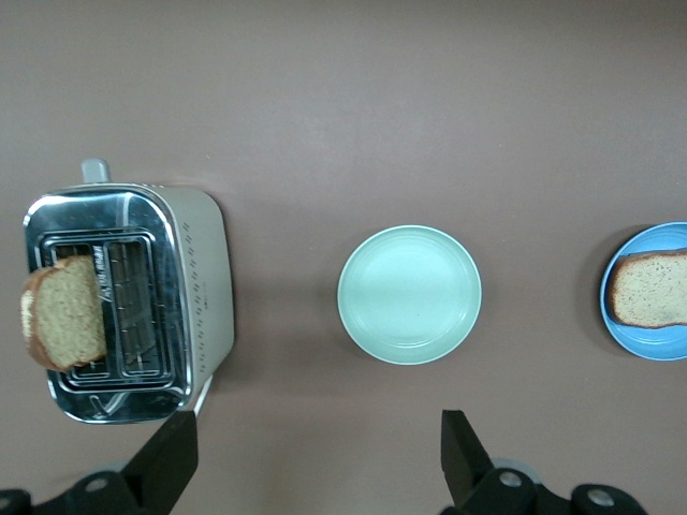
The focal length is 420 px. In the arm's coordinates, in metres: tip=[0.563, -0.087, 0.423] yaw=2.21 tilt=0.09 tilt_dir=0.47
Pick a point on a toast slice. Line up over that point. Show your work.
Toast slice: pixel (62, 329)
Where the gripper would land: (344, 251)
Error right in the picture: about -0.265 m
Error up in the picture: about -0.037 m
Picture right, in the arm's axes = (cos(yaw), sin(yaw)) = (cos(2.21), sin(2.21)) = (-0.597, 0.803)
Picture up, in the arm's axes = (-sin(yaw), cos(yaw)) = (-0.803, -0.597)
Move = error right * picture right + error up * picture up = -0.265 * (-0.597, 0.803) + (-0.037) * (-0.803, -0.597) = (0.188, -0.191) m
New position = tip + move = (0.563, -0.087) + (0.188, -0.191) = (0.751, -0.278) m
Length of the move = sqrt(0.188^2 + (-0.191)^2) = 0.268 m
Lined up to begin with (within 0.02 m)? 0.268 >= 0.02, so no
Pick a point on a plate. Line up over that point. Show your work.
Plate: pixel (409, 283)
Where the gripper would land: (344, 251)
Error right in the picture: about 0.091 m
Error up in the picture: about -0.047 m
Picture right, in the arm's axes = (cos(yaw), sin(yaw)) = (cos(2.21), sin(2.21)) = (-0.597, 0.803)
Picture up, in the arm's axes = (-sin(yaw), cos(yaw)) = (-0.803, -0.597)
Move = error right * picture right + error up * picture up = 0.091 * (-0.597, 0.803) + (-0.047) * (-0.803, -0.597) = (-0.017, 0.101) m
New position = tip + move = (0.563, -0.087) + (-0.017, 0.101) = (0.546, 0.014) m
Length of the move = sqrt((-0.017)^2 + 0.101^2) = 0.102 m
Lined up to begin with (within 0.02 m)? 0.102 >= 0.02, so no
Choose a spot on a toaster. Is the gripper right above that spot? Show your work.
Toaster: pixel (154, 240)
Where the gripper would land: (344, 251)
Error right in the picture: about -0.181 m
Error up in the picture: about 0.043 m
Picture right, in the arm's axes = (cos(yaw), sin(yaw)) = (cos(2.21), sin(2.21)) = (-0.597, 0.803)
Picture up, in the arm's axes = (-sin(yaw), cos(yaw)) = (-0.803, -0.597)
Move = error right * picture right + error up * picture up = -0.181 * (-0.597, 0.803) + 0.043 * (-0.803, -0.597) = (0.074, -0.171) m
New position = tip + move = (0.563, -0.087) + (0.074, -0.171) = (0.637, -0.258) m
Length of the move = sqrt(0.074^2 + (-0.171)^2) = 0.186 m
Lined up (within 0.02 m)? 0.186 >= 0.02, so no
